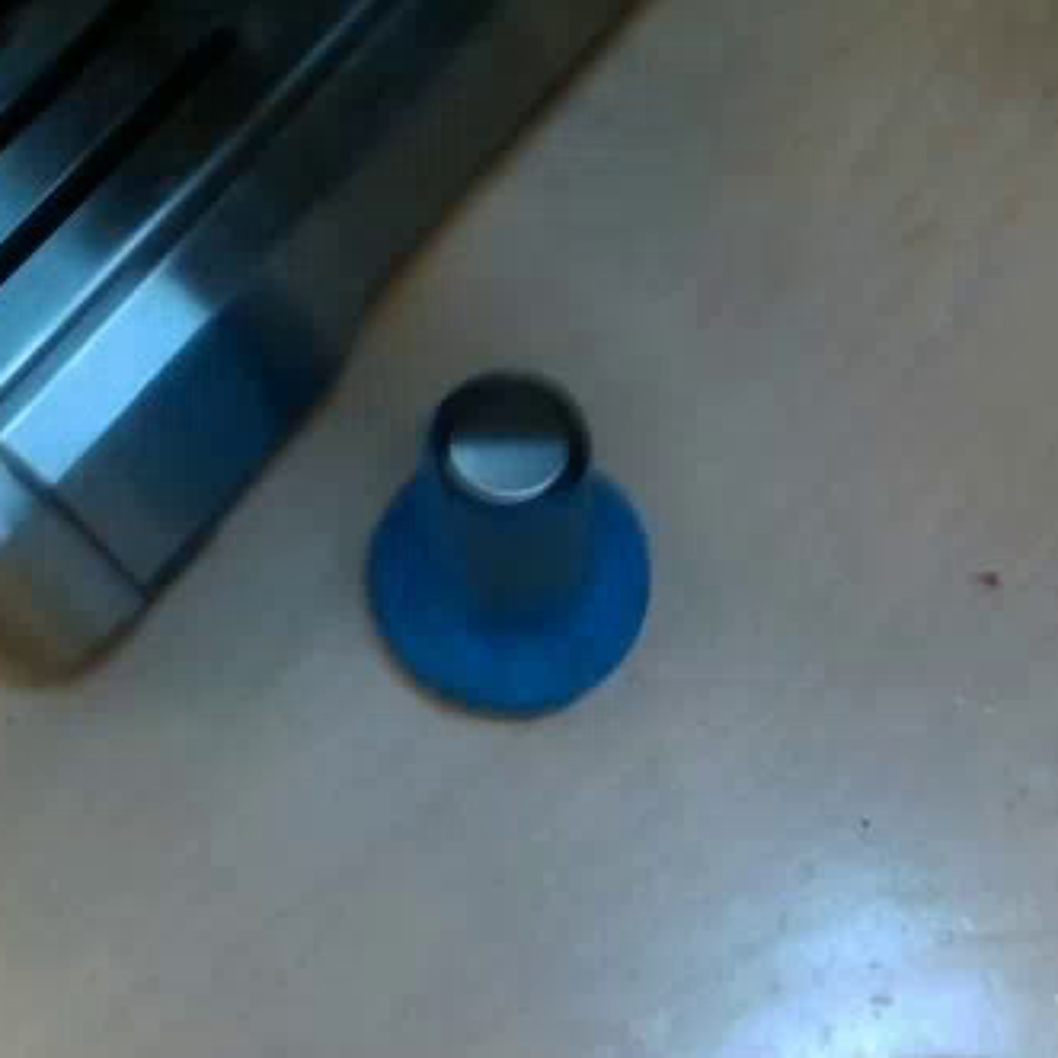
Q: Grasp planning: width of the blue tamper near x=506, y=554 in centimetres? Answer in a sentence.
A: The blue tamper near x=506, y=554 measures 4.9 centimeters across.
Q: In this picture, how far from the camera is the blue tamper near x=506, y=554 in centimetres? Answer in a sentence.
A: In this image, the depth of the blue tamper near x=506, y=554 is roughly 29.9 centimeters.
